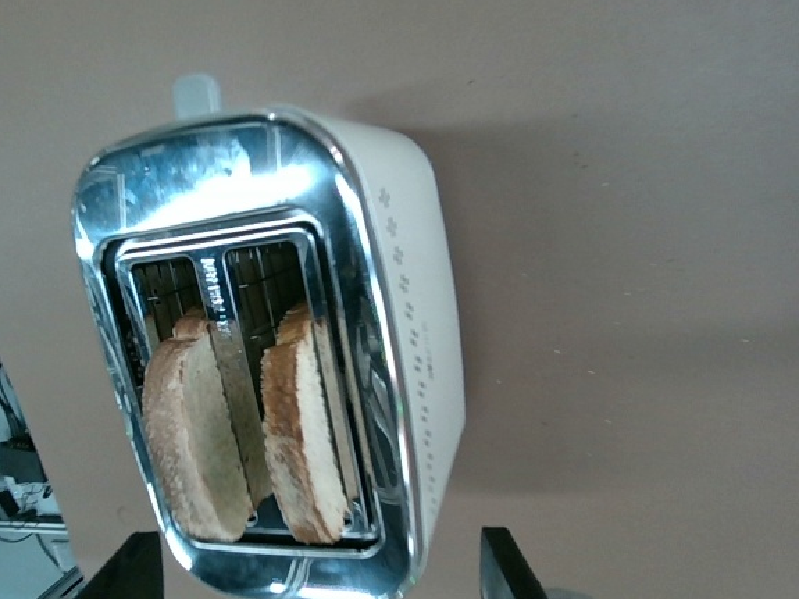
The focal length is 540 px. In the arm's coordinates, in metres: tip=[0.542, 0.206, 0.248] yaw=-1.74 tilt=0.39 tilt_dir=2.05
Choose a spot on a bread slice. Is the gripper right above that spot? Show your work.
Bread slice: at (300, 450)
Where the gripper would land: (392, 423)
Offset right in the picture ≈ -0.026 m
Offset up in the picture ≈ 0.005 m, ignoring height (the point only appears below the landing spot because of the viewpoint)
Picture right, in the arm's axes = (cos(yaw), sin(yaw)) = (cos(-1.74), sin(-1.74)) = (-0.168, -0.986)
Picture up, in the arm's axes = (-sin(yaw), cos(yaw)) = (0.986, -0.168)
Move = offset right × picture right + offset up × picture up = -0.026 × (-0.168, -0.986) + 0.005 × (0.986, -0.168) = (0.009, 0.025) m
New position = tip + move = (0.542, 0.206) + (0.009, 0.025) = (0.551, 0.231) m
Length of the move = √(0.009² + 0.025²) = 0.027 m
Lined up (within 0.02 m)? 0.027 ≥ 0.02, so no
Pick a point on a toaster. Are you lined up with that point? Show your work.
Toaster: at (241, 214)
Where the gripper would land: (392, 423)
Offset right in the picture ≈ -0.064 m
Offset up in the picture ≈ 0.090 m
Picture right, in the arm's axes = (cos(yaw), sin(yaw)) = (cos(-1.74), sin(-1.74)) = (-0.168, -0.986)
Picture up, in the arm's axes = (-sin(yaw), cos(yaw)) = (0.986, -0.168)
Move = offset right × picture right + offset up × picture up = -0.064 × (-0.168, -0.986) + 0.090 × (0.986, -0.168) = (0.099, 0.048) m
New position = tip + move = (0.542, 0.206) + (0.099, 0.048) = (0.641, 0.254) m
Length of the move = √(0.099² + 0.048²) = 0.110 m
Lined up (within 0.02 m)? 0.110 ≥ 0.02, so no
